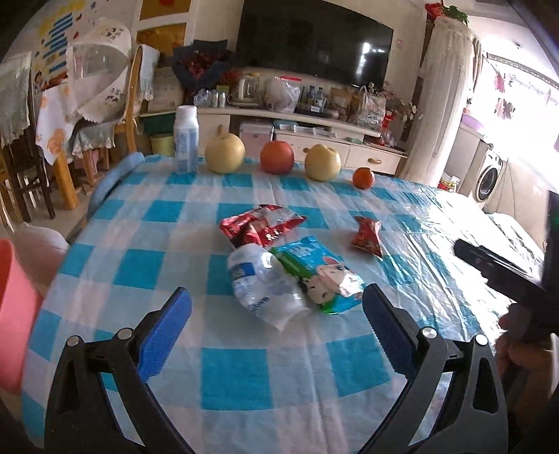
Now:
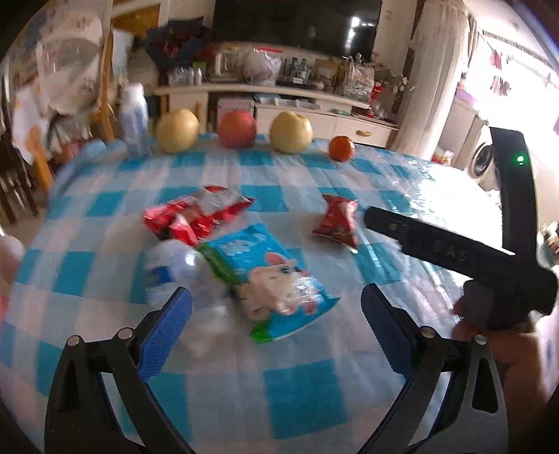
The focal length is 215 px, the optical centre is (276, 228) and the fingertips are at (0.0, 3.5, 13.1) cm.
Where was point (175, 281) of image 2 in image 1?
[257, 275]
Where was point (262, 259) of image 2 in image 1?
[321, 260]
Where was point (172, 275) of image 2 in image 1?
[255, 270]
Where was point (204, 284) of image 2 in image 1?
[280, 277]
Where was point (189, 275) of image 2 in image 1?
[267, 270]
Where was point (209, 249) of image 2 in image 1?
[278, 252]
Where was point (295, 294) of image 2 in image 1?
[349, 284]
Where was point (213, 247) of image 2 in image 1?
[282, 251]
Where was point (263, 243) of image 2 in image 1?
[319, 250]
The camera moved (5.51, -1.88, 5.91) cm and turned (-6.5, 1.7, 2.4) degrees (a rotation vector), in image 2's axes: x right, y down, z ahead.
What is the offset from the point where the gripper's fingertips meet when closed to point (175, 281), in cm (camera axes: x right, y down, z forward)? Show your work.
In image 1: (257, 275)
Lens distortion: too large to triangulate
Depth by eye ≈ 15.1 cm
Right of the camera ≈ -7.9 cm
Down from the camera ≈ 4.2 cm
Offset = (right, down, depth) - fingertips = (-7.9, 4.2, 15.1) - (0.0, 3.5, 13.1) = (-7.9, 0.7, 2.0) cm
Between the fingers? no
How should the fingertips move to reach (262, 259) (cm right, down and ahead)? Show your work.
In image 1: (321, 260)
Lens distortion: small
Corrected for the turn = (321, 260) rotated by (6.5, -1.7, -2.4) degrees = (315, 234)
Parallax in x = 315 - 262 = 53 px
Pixels from centre = 315 - 276 = 39 px
Depth = (focal length × move right - pixels from centre × move ahead) / parallax = (215 × 5.51 - 39 × 5.91) / 53 = (1184.65 - 230.49) / 53 = 954.16 / 53 = 18.0 cm
Right of the camera = (x - centre x) × depth / focal length = (262 - 276) × 18.0 / 215 = -1.2 cm
Down from the camera = (y - centre y) × depth / focal length = (259 - 228) × 18.0 / 215 = 2.6 cm
Offset = (right, down, depth) - fingertips = (-1.2, 2.6, 18.0) - (0.0, 3.5, 13.1) = (-1.2, -0.9, 4.9) cm
Between the fingers? no
